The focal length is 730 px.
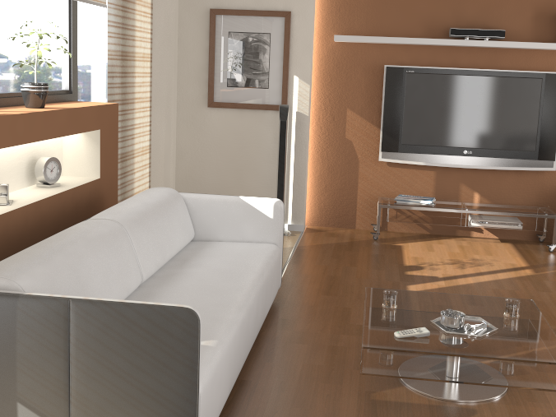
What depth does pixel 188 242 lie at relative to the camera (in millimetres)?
4548

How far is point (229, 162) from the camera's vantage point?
6.77 metres

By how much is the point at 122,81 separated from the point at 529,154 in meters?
3.65

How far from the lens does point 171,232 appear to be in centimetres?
423

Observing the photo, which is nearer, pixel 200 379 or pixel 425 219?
pixel 200 379

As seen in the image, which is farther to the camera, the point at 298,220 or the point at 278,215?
the point at 298,220

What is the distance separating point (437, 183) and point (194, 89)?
242cm

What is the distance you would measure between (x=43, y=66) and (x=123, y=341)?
2.63 meters

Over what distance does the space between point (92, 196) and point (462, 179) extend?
3.59 meters

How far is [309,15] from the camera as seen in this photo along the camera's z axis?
21.1 feet

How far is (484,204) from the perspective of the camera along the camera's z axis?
21.7 feet

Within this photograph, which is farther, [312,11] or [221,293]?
[312,11]

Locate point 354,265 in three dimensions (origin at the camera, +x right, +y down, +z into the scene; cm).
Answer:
(60, 44, 566)

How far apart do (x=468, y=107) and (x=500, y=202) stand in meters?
0.95

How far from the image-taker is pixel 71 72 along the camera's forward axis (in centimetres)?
492

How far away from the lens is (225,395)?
304 centimetres

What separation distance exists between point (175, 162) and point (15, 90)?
8.72 feet

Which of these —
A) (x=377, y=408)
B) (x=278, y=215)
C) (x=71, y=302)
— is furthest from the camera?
(x=278, y=215)

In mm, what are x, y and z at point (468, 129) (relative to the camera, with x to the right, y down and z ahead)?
(1730, -717, 6570)

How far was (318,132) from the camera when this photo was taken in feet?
22.5

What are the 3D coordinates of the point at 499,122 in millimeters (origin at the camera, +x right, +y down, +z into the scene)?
(2001, -780, 6522)

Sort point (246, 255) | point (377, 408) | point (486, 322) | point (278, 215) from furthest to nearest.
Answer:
1. point (278, 215)
2. point (246, 255)
3. point (486, 322)
4. point (377, 408)

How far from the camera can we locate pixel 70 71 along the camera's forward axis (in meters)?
4.92
